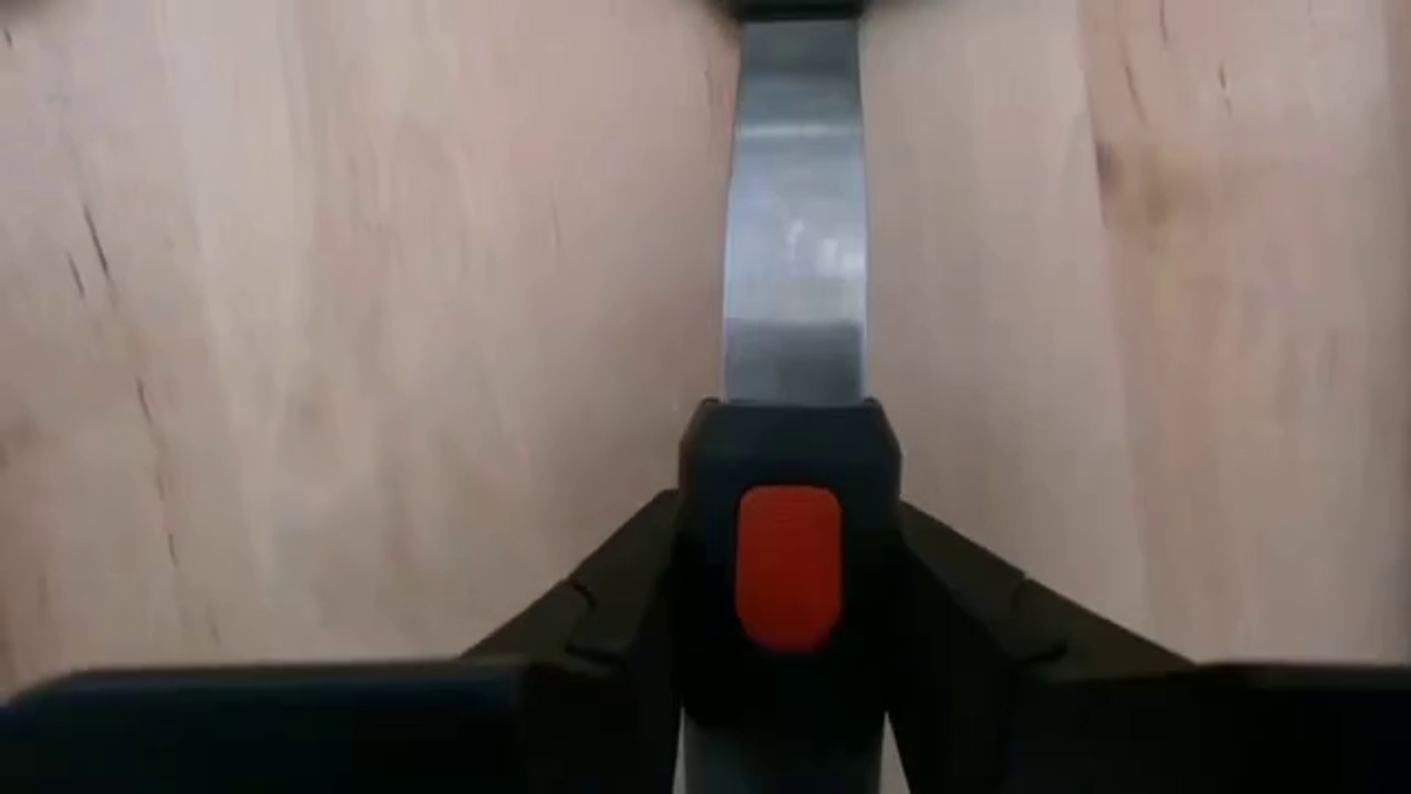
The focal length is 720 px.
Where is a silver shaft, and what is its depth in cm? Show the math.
Location: (796, 217)
Edges: (728, 212), (865, 212)
Size in pixels = 865 − 728 = 137 px
Physical size ≈ 1.7 cm
Distance from the camera = focal length × physical size / size in pixels = 720 × 1.7 / 137 = 8.9 cm
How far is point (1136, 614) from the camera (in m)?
0.11
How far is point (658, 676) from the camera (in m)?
0.07
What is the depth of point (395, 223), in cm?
10.7
